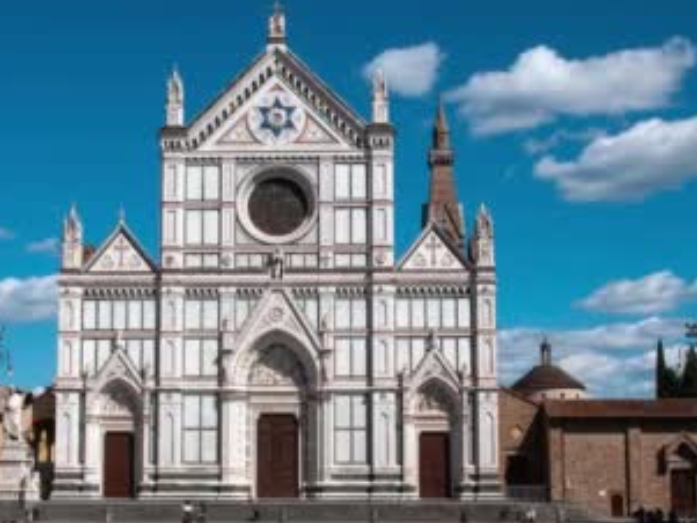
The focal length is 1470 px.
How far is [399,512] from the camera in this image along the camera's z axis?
213 ft

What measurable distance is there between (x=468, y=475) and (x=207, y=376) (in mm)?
13356

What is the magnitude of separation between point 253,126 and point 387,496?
759 inches

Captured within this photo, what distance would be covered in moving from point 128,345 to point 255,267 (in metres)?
7.27

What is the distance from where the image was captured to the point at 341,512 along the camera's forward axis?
65.5 meters

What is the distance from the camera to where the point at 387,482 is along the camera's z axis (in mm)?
69608

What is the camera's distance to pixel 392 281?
70.9m

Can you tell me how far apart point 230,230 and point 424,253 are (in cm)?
953

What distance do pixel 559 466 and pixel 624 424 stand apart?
3.89 meters

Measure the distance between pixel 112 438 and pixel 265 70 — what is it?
64.4 ft

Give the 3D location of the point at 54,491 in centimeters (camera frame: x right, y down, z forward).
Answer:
(-1408, 1104, 6960)

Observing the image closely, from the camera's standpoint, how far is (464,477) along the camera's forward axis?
6967 centimetres

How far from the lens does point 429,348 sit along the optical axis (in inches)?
2777

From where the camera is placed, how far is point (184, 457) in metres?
70.0

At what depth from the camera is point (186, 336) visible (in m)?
70.8

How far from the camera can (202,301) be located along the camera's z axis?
71101 mm

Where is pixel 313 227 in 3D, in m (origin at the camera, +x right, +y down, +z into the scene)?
(-1.70, -1.64, 71.70)

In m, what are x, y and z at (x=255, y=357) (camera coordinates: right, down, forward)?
(-4.51, 4.68, 71.23)
